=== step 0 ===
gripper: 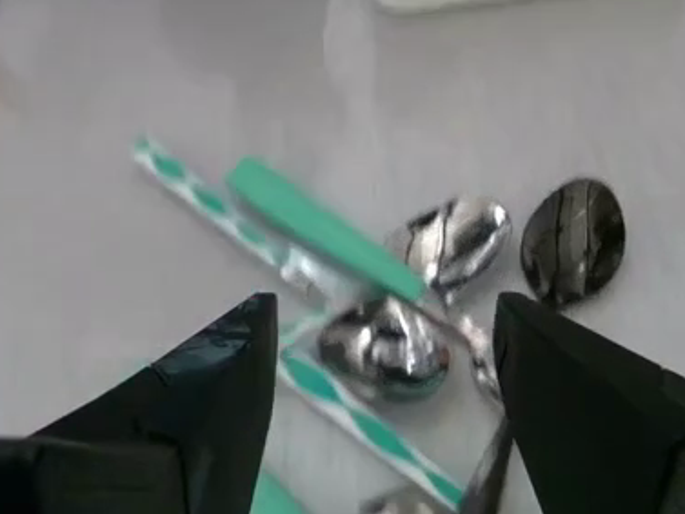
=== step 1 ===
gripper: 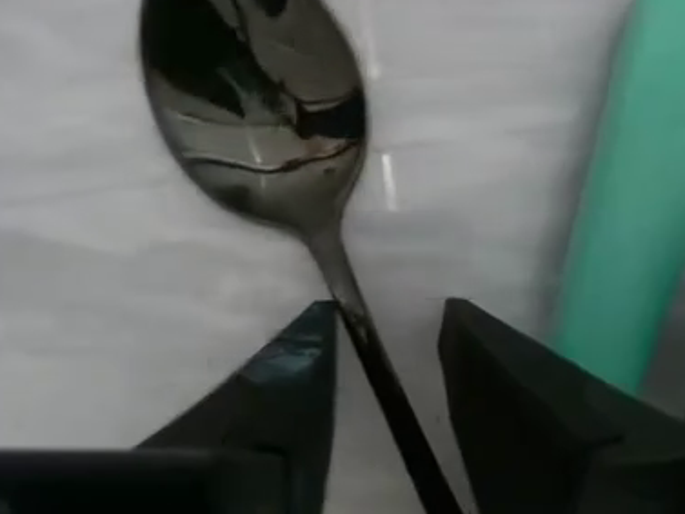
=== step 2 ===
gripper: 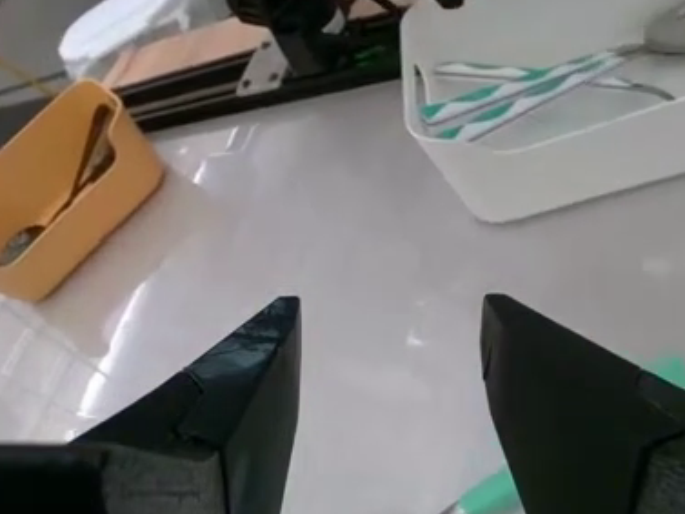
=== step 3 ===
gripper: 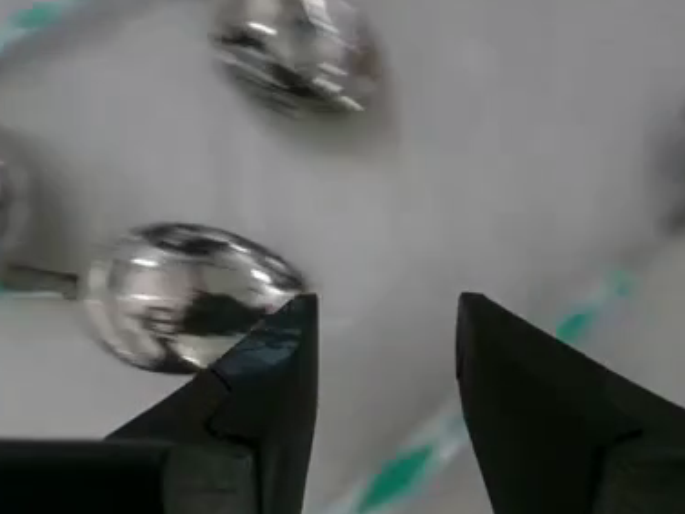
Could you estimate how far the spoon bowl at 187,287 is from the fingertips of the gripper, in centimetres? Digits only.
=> 6.4
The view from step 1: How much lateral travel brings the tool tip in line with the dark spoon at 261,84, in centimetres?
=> left by 2.2
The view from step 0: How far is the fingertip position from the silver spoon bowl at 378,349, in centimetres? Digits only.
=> 11.1
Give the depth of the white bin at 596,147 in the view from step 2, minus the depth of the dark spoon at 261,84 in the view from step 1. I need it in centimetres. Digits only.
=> 18.5
